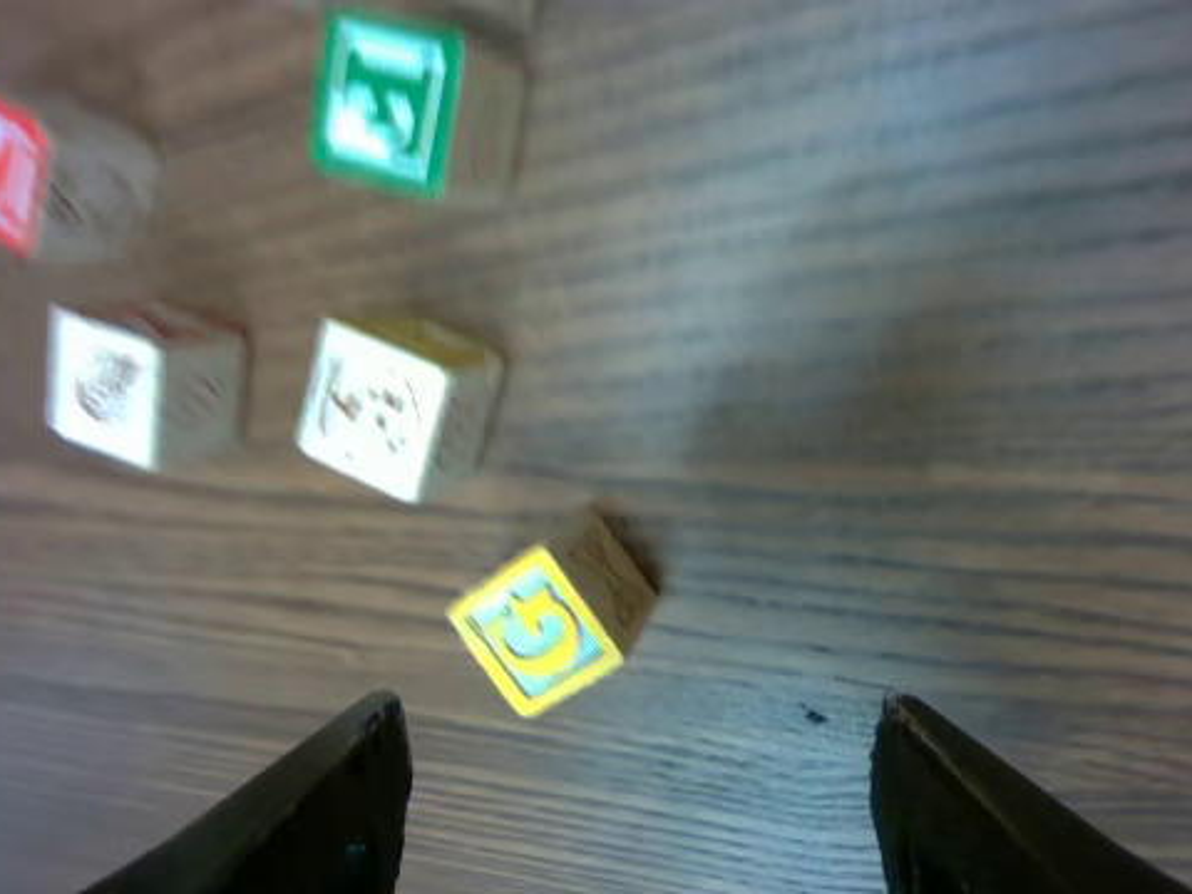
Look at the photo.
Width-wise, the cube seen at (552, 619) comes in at 0.04 metres.
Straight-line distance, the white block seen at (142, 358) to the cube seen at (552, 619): 0.11 metres.
